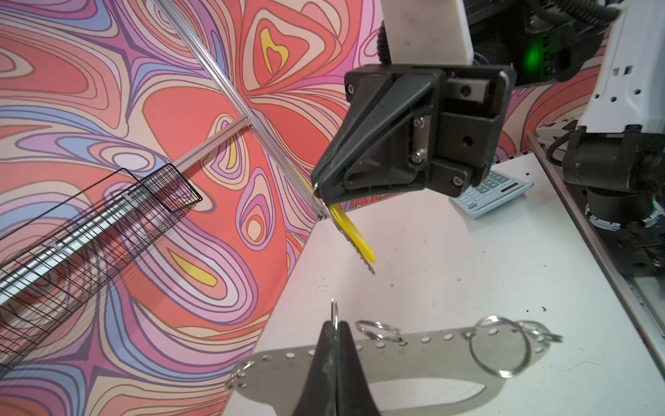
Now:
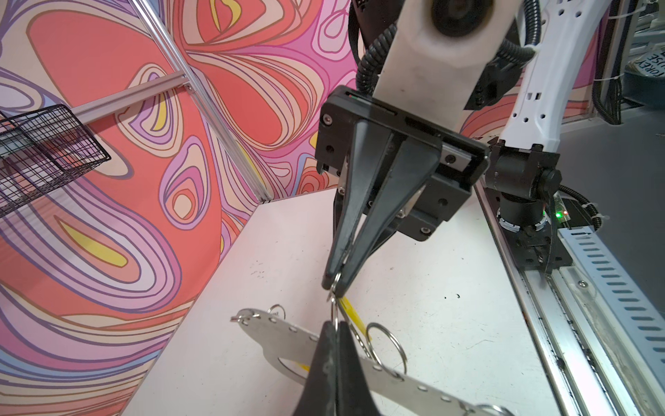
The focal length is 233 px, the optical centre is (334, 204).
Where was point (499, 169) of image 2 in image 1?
[582, 159]
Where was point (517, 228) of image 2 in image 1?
[617, 226]
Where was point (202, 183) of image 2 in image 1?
[268, 208]
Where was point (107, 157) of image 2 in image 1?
[200, 198]
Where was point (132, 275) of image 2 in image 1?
[221, 293]
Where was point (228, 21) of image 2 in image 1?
[278, 64]
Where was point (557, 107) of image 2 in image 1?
[657, 79]
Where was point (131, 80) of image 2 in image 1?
[209, 131]
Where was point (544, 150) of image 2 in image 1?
[644, 131]
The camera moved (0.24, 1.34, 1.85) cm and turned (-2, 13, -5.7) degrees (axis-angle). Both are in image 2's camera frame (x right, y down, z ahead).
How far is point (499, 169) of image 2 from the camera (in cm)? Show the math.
Match in image 1: (582, 159)
Lens distortion: small
Without the rotation = (582, 159) rotated by (2, -13, 5.7) degrees = (494, 178)
Disparity in y = 178 - 169 = 9 px, too small to triangulate
Depth by eye ≈ 35.9 cm
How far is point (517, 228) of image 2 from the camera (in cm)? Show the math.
Match in image 1: (617, 226)
Lens distortion: small
Without the rotation = (617, 226) rotated by (2, -13, 5.7) degrees = (510, 234)
Disparity in x = 510 - 517 = -7 px, too small to triangulate
Depth by eye ≈ 40.1 cm
